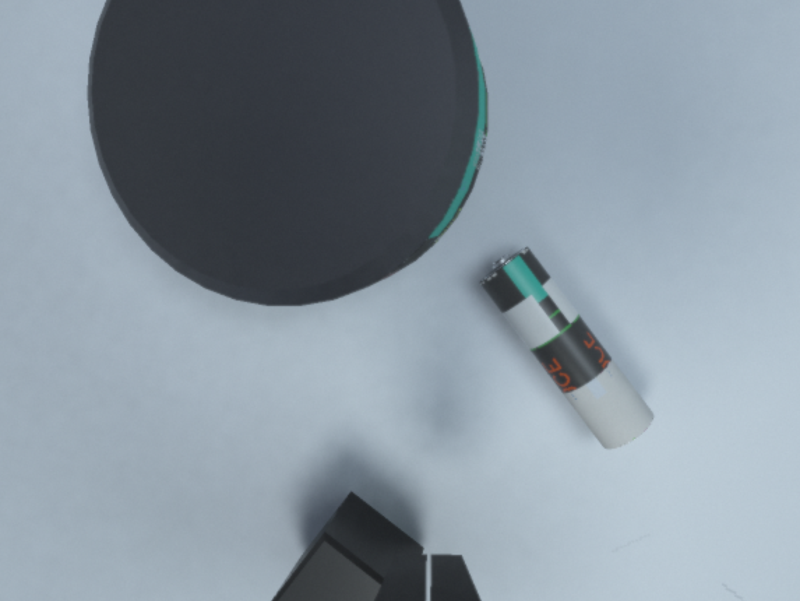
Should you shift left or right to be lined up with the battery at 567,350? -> Right.
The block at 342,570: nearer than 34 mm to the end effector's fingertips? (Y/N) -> Y.
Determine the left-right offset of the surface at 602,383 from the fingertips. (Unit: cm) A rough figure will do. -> Right by 4 cm.
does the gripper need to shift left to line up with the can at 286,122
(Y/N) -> Y.
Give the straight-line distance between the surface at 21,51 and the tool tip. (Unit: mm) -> Roughly 170 mm.
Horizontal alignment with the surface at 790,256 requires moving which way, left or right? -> Right.
